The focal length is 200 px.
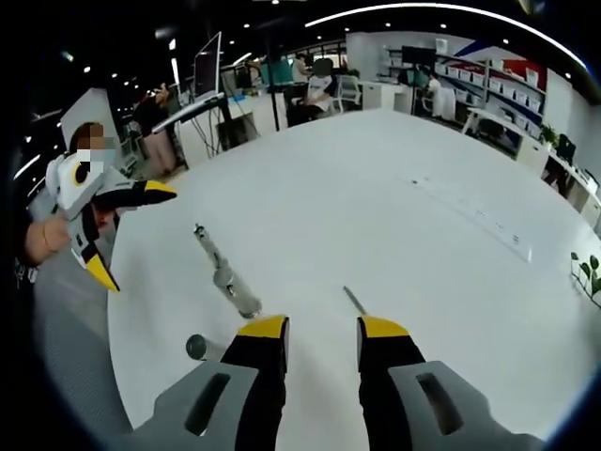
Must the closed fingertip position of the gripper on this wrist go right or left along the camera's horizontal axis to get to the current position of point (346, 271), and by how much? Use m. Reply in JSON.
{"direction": "right", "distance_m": 0.032}

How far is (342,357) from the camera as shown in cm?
14.7

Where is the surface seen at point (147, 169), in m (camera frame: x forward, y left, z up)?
(2.774, 3.238, 1.181)

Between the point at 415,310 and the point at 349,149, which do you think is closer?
the point at 415,310

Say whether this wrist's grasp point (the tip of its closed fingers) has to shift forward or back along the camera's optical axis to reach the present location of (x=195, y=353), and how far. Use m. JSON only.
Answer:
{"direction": "back", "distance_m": 0.029}

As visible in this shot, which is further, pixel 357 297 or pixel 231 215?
pixel 231 215

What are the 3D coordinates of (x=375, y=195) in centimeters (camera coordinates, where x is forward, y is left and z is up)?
(30.3, -9.9, 5.4)

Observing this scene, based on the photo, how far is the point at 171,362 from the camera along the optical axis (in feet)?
0.450

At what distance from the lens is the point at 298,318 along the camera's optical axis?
17.8 centimetres

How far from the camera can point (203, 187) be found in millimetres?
383

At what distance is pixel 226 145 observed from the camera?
1979 millimetres

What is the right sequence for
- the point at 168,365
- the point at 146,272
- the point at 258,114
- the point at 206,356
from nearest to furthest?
the point at 206,356 < the point at 168,365 < the point at 146,272 < the point at 258,114

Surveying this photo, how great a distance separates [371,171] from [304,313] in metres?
0.288

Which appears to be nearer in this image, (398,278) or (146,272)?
(398,278)

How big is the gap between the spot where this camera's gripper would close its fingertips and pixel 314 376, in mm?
64

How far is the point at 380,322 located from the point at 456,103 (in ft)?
16.803

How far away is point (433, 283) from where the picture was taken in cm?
18.6

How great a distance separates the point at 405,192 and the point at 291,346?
0.284 meters

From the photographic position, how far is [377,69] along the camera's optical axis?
3.805m

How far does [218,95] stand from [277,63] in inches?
51.09

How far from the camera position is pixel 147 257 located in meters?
0.248

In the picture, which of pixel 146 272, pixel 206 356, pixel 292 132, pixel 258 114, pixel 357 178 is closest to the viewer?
pixel 206 356

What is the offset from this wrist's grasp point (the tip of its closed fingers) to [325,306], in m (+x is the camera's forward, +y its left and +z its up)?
(0.059, -0.008, -0.014)

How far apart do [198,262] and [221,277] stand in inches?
5.02

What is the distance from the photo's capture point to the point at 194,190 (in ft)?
1.255

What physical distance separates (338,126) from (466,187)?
17.45 inches

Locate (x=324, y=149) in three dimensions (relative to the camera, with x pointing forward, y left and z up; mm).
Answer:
(448, -28, 190)
